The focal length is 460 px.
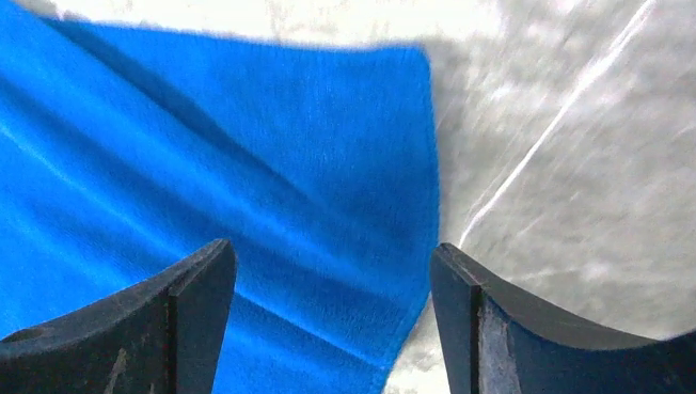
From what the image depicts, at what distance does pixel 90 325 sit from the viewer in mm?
79

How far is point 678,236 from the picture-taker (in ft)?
0.489

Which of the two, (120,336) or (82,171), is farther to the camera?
(82,171)

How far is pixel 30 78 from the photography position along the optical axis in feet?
0.737

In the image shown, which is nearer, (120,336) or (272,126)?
(120,336)

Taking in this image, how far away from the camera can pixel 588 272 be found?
0.158 meters

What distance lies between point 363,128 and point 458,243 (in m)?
0.056

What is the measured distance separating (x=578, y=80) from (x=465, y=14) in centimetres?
4.5

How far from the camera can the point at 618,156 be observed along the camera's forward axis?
0.153 meters

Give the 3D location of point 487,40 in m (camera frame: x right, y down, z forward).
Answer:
(0.049, -0.055, 0.163)

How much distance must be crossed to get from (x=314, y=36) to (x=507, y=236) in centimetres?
10.6

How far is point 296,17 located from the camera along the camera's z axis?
0.184 metres

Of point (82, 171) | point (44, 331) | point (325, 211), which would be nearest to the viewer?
point (44, 331)

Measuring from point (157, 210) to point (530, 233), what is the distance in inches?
6.13

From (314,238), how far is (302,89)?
0.197 ft

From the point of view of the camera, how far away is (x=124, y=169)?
0.693 feet

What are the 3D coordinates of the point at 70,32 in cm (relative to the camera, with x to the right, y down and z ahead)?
(-13.2, -7.8, 21.9)

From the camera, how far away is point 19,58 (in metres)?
0.226

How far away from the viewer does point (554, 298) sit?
0.162 meters

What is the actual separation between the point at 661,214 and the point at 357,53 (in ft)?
0.391

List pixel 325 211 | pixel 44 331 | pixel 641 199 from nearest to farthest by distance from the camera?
pixel 44 331, pixel 641 199, pixel 325 211

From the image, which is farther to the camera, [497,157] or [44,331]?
[497,157]

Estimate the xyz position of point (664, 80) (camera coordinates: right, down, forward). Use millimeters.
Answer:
(102, -37, 147)
